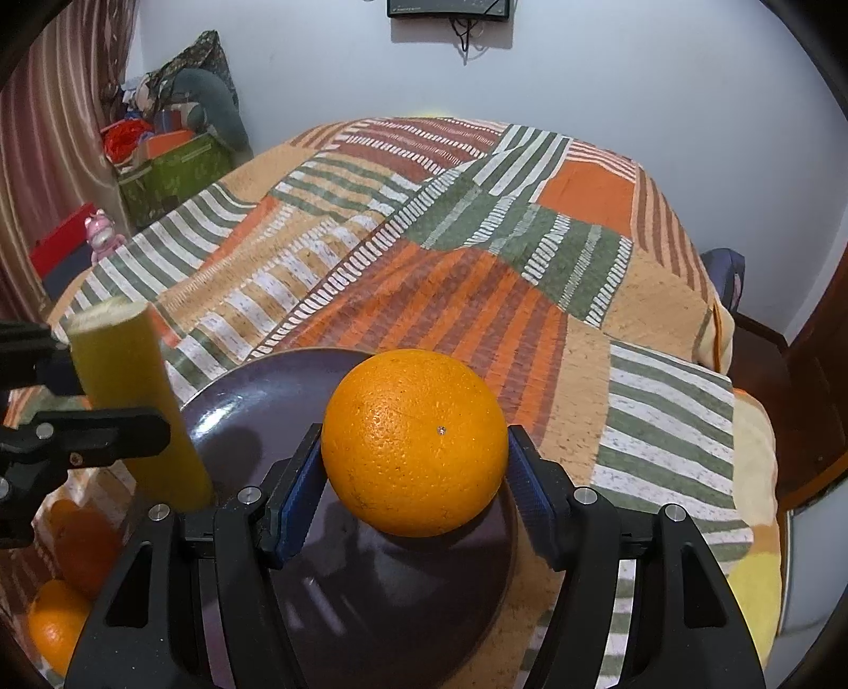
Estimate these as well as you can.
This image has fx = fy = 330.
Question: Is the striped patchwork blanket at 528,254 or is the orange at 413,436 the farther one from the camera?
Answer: the striped patchwork blanket

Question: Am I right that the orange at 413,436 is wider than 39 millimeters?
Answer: yes

